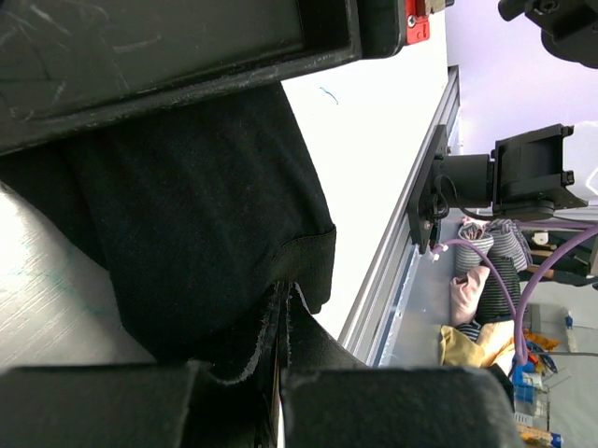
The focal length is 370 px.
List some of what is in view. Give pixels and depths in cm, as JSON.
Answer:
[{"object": "fabric", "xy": [187, 205], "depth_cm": 11.4}]

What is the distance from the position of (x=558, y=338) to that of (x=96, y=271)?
3346mm

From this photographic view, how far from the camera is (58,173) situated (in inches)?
3.34

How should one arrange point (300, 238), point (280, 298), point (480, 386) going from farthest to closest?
point (300, 238), point (280, 298), point (480, 386)

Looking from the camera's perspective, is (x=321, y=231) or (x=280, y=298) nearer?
(x=280, y=298)

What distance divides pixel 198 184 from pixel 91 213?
0.115ft

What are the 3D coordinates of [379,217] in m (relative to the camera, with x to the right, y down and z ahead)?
(0.062, -0.008, 0.302)

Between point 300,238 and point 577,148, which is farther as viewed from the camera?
point 577,148

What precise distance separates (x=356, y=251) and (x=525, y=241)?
2.115 ft

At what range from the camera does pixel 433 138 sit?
466 millimetres

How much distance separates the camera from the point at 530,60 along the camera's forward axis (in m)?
0.57

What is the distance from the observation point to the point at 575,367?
247.2 centimetres

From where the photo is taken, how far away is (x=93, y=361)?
3.72 inches

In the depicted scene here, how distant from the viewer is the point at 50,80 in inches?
3.00

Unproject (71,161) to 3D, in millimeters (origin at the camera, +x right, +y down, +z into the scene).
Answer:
(-56, -16, 86)

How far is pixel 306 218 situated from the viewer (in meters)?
0.17

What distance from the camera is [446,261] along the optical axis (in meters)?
0.58

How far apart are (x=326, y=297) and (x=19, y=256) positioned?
134 mm
